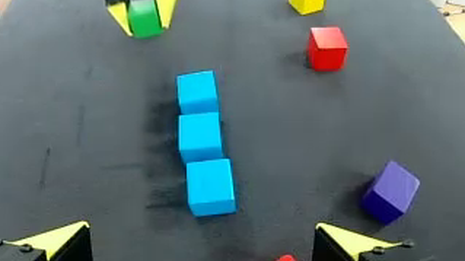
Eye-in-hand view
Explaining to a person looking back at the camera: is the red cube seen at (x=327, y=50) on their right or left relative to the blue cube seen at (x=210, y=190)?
left
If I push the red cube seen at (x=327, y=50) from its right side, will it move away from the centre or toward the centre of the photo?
toward the centre
